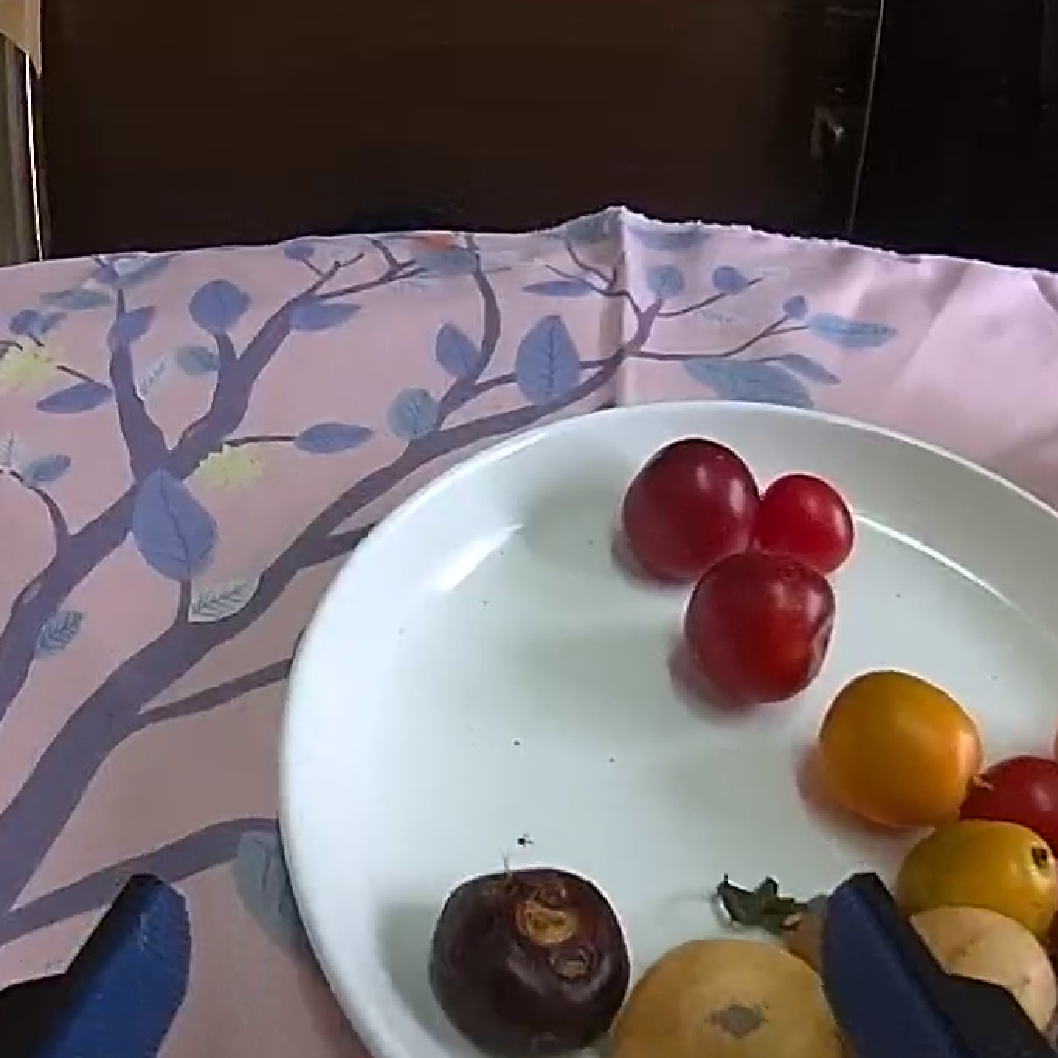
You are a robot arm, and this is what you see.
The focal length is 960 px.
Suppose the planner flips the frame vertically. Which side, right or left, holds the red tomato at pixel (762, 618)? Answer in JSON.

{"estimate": "right"}

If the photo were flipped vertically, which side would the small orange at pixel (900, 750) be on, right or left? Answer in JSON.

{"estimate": "right"}

